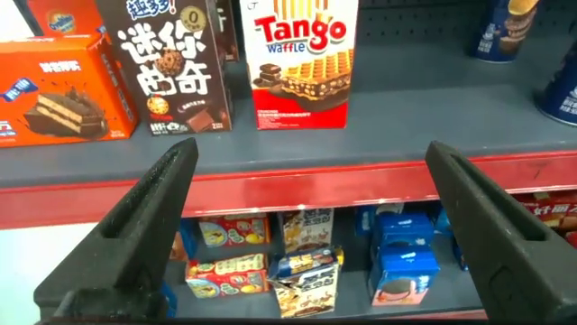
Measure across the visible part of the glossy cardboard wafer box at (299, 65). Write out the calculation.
Real size: about 9.6 cm
Endpoints: (247, 65), (352, 65)
Size in pixels = 352 - 247 = 105 px
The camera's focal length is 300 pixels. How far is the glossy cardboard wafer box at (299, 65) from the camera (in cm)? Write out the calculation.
Depth = focal length * real size / size in pixels = 300 * 9.6 / 105 = 27.4 cm
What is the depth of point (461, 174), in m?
0.103
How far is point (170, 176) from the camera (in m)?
0.101
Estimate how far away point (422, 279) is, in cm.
52.3
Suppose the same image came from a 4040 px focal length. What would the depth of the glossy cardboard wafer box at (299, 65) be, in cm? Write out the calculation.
Depth = focal length * real size / size in pixels = 4040 * 9.6 / 105 = 369.4 cm
